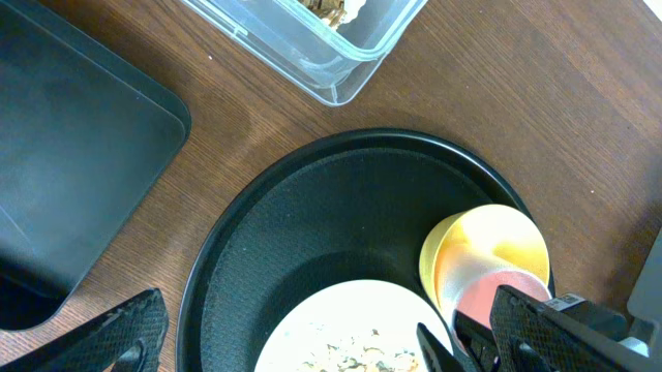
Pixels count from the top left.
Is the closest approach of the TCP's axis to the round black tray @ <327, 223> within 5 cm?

No.

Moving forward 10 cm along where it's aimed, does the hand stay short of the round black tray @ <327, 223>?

Yes.

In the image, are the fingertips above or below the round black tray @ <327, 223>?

The fingertips appear below the round black tray @ <327, 223> in the image.

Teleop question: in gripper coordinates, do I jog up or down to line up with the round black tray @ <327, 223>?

In the gripper's frame, pointing straight at the round black tray @ <327, 223> requires the gripper to move down.

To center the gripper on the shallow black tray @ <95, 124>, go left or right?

Relative to the end effector, the shallow black tray @ <95, 124> falls on the left.

